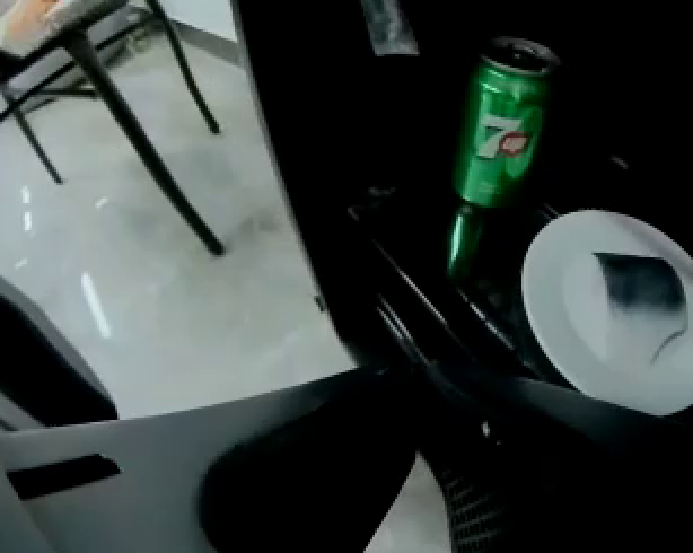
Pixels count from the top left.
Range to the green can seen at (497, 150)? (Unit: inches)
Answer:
~7.2 in
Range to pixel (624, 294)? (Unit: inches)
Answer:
~6.5 in
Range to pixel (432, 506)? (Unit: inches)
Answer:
~14.3 in
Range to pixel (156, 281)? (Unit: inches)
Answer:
~22.5 in
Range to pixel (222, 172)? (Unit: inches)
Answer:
~27.3 in
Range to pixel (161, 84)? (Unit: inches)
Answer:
~37.7 in
